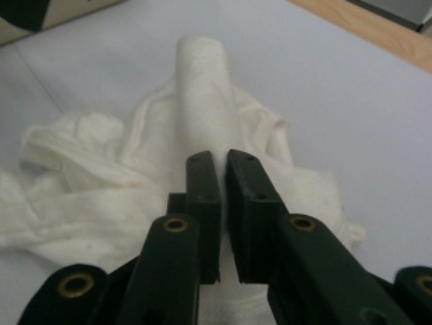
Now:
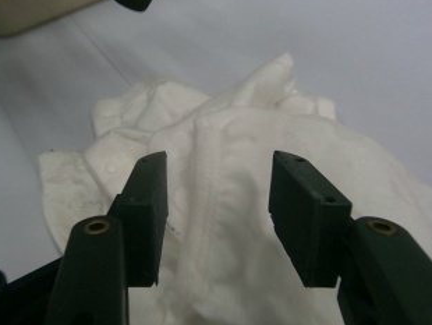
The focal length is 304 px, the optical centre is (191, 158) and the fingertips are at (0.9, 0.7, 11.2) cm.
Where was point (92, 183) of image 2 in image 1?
[12, 203]
